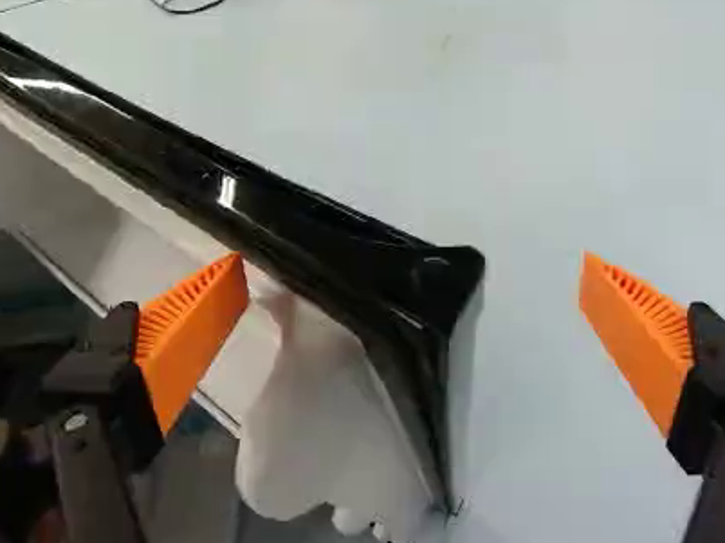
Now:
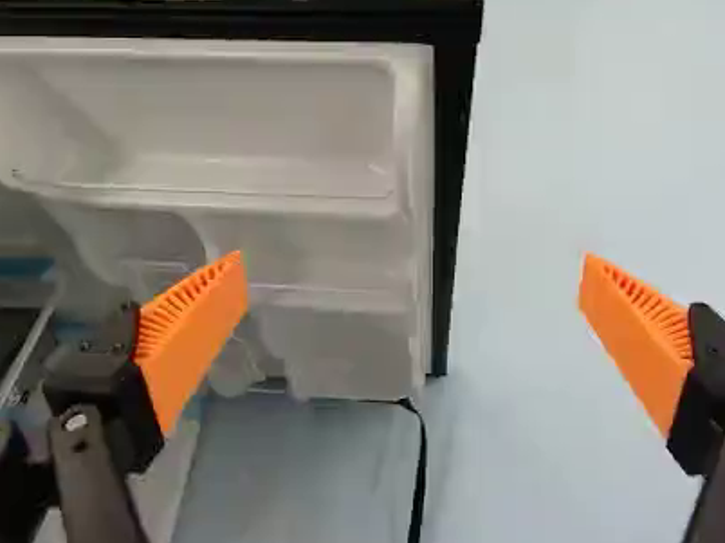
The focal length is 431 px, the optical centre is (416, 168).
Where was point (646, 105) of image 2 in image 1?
[642, 72]
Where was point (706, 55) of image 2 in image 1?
[692, 17]
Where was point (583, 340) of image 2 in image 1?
hidden
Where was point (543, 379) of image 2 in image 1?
[581, 351]
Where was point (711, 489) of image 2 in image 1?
on the gripper
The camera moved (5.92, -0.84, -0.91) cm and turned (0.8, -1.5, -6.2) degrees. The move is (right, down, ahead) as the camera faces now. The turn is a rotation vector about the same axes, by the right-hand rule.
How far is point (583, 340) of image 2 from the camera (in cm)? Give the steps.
Same point in image 1: hidden, so can't triangulate
Depth ~ 94.0 cm
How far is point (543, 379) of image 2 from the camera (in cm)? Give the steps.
Same point in image 1: (581, 351)
Lens distortion: small
Without the rotation = (581, 351) rotated by (-0.8, 1.5, 6.2) degrees = (574, 378)
Parallax in x = 574 - 543 = 31 px
Pixels from centre = 574 - 416 = 158 px
Depth = (focal length * move right - pixels from centre * move ahead) / parallax = (431 * 5.92 - 158 * (-0.91)) / 31 = (2551.52 - (-143.78)) / 31 = 2695.3 / 31 = 86.9 cm
